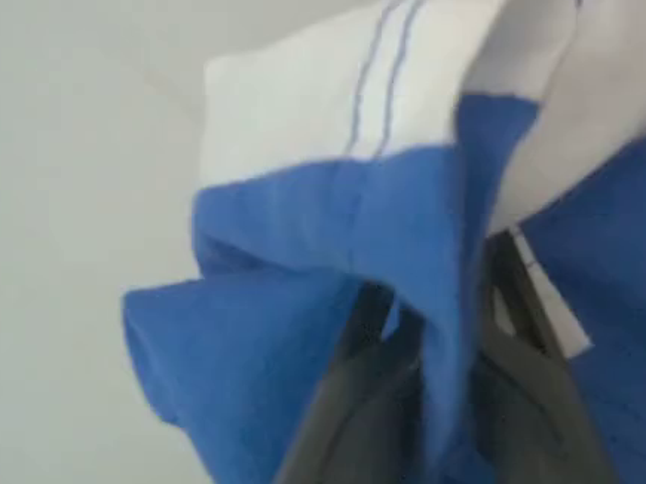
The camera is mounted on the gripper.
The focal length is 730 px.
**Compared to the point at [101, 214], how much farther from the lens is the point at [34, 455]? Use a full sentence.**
The point at [34, 455] is farther from the camera than the point at [101, 214] by 13.1 cm.

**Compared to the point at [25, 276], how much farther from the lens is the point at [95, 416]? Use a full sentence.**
The point at [95, 416] is farther from the camera than the point at [25, 276] by 9.5 cm.

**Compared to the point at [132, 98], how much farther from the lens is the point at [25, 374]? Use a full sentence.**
The point at [25, 374] is farther from the camera than the point at [132, 98] by 12.0 cm.

